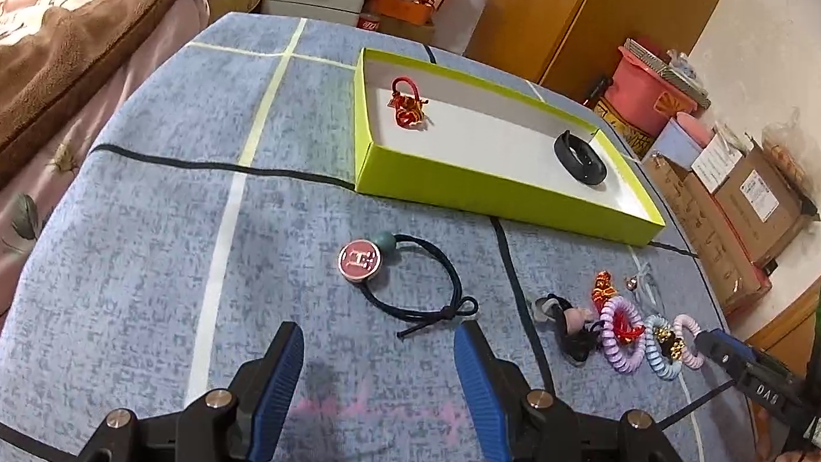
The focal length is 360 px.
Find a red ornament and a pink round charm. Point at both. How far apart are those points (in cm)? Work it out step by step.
Red ornament: pixel (409, 114), depth ≈ 25.5 cm
Pink round charm: pixel (358, 260), depth ≈ 16.3 cm
Difference across the image ≈ 10.8 cm
Depth difference = 25.5 - 16.3 = 9.2 cm
Distance = √(difference across the image² + depth difference²) = √(10.8² + 9.2²) = 14.2 cm
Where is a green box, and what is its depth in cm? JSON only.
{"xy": [490, 135], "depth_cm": 28.9}
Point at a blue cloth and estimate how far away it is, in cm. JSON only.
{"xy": [126, 284], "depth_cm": 12.4}
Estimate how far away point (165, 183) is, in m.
0.162
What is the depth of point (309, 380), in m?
0.128
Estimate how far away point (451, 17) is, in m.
1.544
